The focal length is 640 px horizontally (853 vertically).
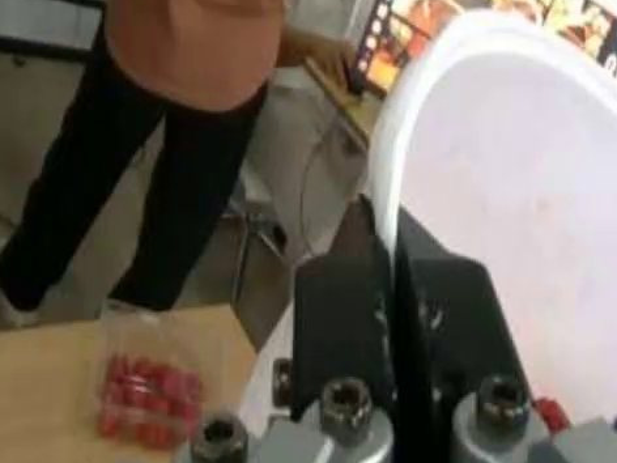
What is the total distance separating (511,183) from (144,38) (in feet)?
3.70

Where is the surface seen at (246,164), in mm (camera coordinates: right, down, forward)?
(-192, -157, 1993)

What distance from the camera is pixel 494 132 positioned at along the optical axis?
0.20m

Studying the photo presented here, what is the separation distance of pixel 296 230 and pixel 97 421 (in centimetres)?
118.4

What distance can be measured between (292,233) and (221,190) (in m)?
0.39

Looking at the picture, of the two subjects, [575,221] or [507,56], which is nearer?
[507,56]

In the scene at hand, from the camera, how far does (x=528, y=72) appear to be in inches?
7.81

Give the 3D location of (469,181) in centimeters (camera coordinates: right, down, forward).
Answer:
(5.3, -1.2, 20.7)

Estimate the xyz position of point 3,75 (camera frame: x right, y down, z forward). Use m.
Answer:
(-1.276, -0.491, 2.689)

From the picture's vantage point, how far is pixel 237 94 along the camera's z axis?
1.33 m

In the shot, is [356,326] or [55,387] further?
[55,387]

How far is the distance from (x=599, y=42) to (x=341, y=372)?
4.508ft

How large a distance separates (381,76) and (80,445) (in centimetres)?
92.9

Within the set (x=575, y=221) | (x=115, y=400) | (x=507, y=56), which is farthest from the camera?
(x=115, y=400)

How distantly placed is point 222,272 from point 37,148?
82.8 cm

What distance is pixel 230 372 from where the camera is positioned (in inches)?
28.63

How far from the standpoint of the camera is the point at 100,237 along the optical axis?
2.19 meters

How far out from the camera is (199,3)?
1209 millimetres

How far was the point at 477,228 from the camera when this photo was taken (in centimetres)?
21.7

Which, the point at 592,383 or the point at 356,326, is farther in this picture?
the point at 592,383

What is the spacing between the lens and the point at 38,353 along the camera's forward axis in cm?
66.4

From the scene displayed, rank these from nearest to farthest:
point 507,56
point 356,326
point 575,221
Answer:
point 356,326 < point 507,56 < point 575,221

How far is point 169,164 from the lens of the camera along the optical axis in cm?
142.6
